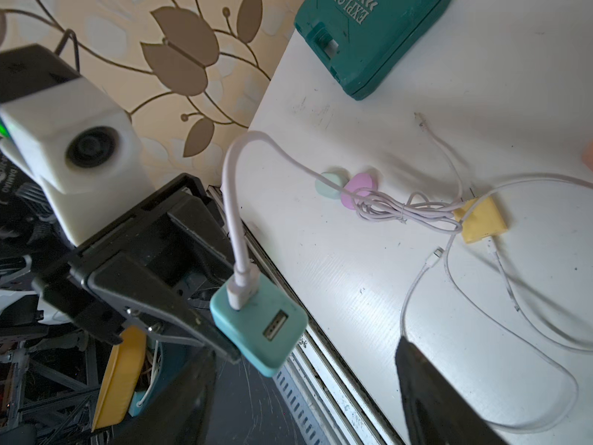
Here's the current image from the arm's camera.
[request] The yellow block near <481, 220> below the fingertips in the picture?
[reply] No.
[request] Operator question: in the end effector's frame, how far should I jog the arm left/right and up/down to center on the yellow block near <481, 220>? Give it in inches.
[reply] 7.7 in right; 1.5 in down.
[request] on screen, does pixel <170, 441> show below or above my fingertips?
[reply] Below.
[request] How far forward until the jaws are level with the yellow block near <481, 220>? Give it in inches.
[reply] 7.4 in.
